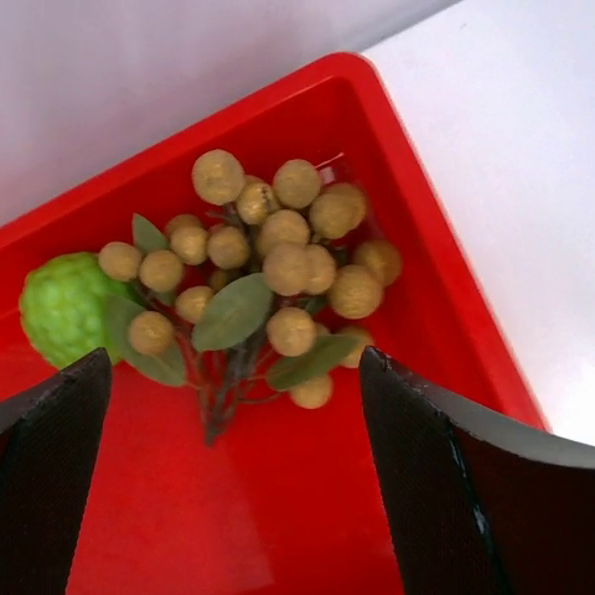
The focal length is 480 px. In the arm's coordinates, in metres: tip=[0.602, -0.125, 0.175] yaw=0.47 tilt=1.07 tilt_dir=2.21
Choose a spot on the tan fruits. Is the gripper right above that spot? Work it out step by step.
Tan fruits: at (288, 265)
Spot straight below the gripper: (291, 360)
Offset right in the image: about 0.005 m
Offset up in the image: about 0.041 m
Image right, in the arm's axes = (cos(yaw), sin(yaw)) = (cos(0.47), sin(0.47)) = (0.892, 0.453)
Image up, in the arm's axes = (-sin(yaw), cos(yaw)) = (-0.453, 0.892)
Move = offset right * image right + offset up * image up = 0.005 * (0.892, 0.453) + 0.041 * (-0.453, 0.892) = (-0.014, 0.039) m
New position = tip + move = (0.602, -0.125) + (-0.014, 0.039) = (0.588, -0.086) m
Distance to move = sqrt((-0.014)^2 + 0.039^2) = 0.041 m
Lined up (within 0.02 m)? 0.041 >= 0.02, so no
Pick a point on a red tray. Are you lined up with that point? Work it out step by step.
Red tray: at (248, 522)
Spot straight below the gripper: (291, 360)
Offset right in the image: about -0.040 m
Offset up in the image: about -0.095 m
Image right, in the arm's axes = (cos(yaw), sin(yaw)) = (cos(0.47), sin(0.47)) = (0.892, 0.453)
Image up, in the arm's axes = (-sin(yaw), cos(yaw)) = (-0.453, 0.892)
Move = offset right * image right + offset up * image up = -0.040 * (0.892, 0.453) + (-0.095) * (-0.453, 0.892) = (0.007, -0.103) m
New position = tip + move = (0.602, -0.125) + (0.007, -0.103) = (0.609, -0.228) m
Distance to move = sqrt(0.007^2 + (-0.103)^2) = 0.103 m
Lined up (within 0.02 m)? 0.103 >= 0.02, so no
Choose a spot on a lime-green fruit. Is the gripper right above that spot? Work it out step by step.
Lime-green fruit: at (65, 311)
Spot straight below the gripper: (291, 360)
Offset right in the image: about -0.124 m
Offset up in the image: about 0.028 m
Image right, in the arm's axes = (cos(yaw), sin(yaw)) = (cos(0.47), sin(0.47)) = (0.892, 0.453)
Image up, in the arm's axes = (-sin(yaw), cos(yaw)) = (-0.453, 0.892)
Move = offset right * image right + offset up * image up = -0.124 * (0.892, 0.453) + 0.028 * (-0.453, 0.892) = (-0.123, -0.031) m
New position = tip + move = (0.602, -0.125) + (-0.123, -0.031) = (0.479, -0.156) m
Distance to move = sqrt((-0.123)^2 + (-0.031)^2) = 0.127 m
Lined up (within 0.02 m)? 0.127 >= 0.02, so no
